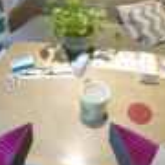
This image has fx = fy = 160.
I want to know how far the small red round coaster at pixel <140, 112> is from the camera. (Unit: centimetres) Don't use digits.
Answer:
fifty-two centimetres
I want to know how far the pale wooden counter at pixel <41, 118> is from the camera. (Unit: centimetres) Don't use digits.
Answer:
fifty centimetres
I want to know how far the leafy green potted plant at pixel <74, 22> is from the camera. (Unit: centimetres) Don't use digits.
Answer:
sixty-three centimetres
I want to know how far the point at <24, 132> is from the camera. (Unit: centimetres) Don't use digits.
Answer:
thirteen centimetres
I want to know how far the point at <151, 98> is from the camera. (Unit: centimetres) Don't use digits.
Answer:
fifty-seven centimetres
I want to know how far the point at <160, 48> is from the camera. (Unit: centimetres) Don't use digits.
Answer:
one hundred twenty-three centimetres
